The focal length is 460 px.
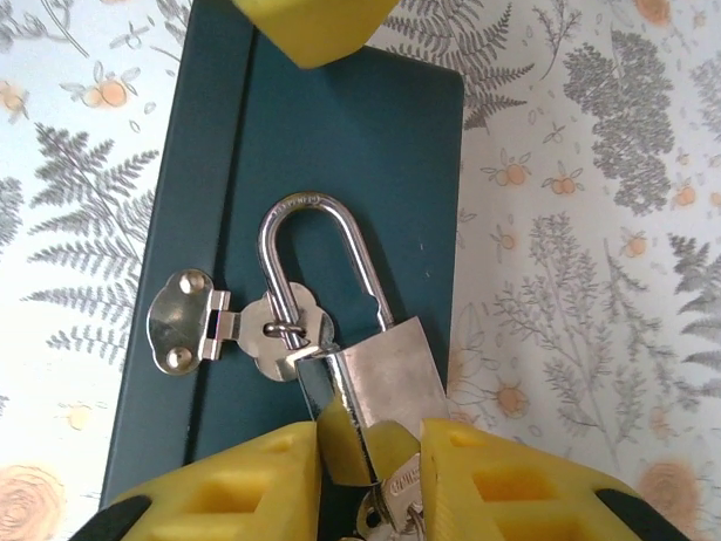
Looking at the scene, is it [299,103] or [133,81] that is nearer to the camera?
[299,103]

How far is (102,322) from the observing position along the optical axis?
212 millimetres

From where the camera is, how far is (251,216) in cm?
10.8

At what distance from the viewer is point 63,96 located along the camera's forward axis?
221 mm

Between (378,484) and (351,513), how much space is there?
0.035ft

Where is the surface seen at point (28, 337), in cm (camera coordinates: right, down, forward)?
(-14.8, 3.0, 20.4)

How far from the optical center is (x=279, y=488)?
66mm

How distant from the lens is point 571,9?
305 millimetres

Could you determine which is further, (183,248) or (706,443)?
(706,443)

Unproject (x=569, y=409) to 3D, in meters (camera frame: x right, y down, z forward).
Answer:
(0.121, 0.080, 0.263)

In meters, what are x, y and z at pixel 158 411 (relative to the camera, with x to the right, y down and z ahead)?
(-0.044, 0.031, 0.099)

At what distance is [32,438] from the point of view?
0.652 ft

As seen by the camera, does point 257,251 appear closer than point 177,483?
No

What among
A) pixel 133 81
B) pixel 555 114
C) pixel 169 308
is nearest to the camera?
pixel 169 308

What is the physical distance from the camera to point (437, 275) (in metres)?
0.119

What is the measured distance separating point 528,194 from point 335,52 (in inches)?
8.26

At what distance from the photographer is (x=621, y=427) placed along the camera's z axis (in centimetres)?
26.9

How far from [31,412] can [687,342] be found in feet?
1.201

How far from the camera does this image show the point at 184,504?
6.3 cm

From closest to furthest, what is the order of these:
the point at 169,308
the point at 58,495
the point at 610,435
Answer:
the point at 169,308 → the point at 58,495 → the point at 610,435

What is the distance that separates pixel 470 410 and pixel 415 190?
166 millimetres

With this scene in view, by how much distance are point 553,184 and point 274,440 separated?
0.256 metres

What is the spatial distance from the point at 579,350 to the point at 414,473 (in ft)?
0.687
